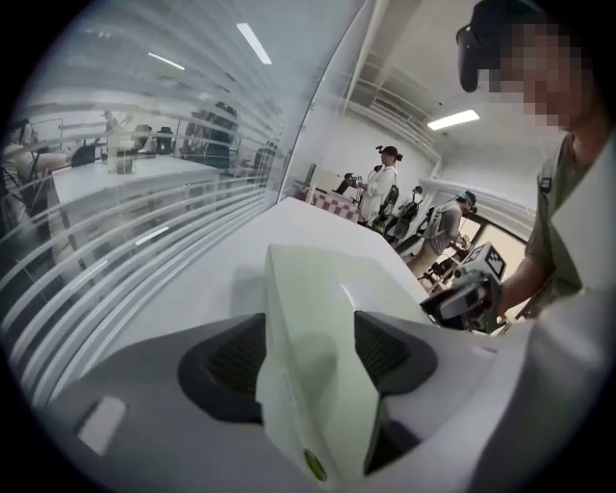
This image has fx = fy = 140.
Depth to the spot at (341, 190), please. 269 centimetres
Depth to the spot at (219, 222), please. 29 centimetres
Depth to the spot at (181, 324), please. 14 centimetres
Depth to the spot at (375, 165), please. 328 centimetres
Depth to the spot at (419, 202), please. 255 centimetres
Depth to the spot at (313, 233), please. 48 centimetres
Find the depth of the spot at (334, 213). 143 centimetres
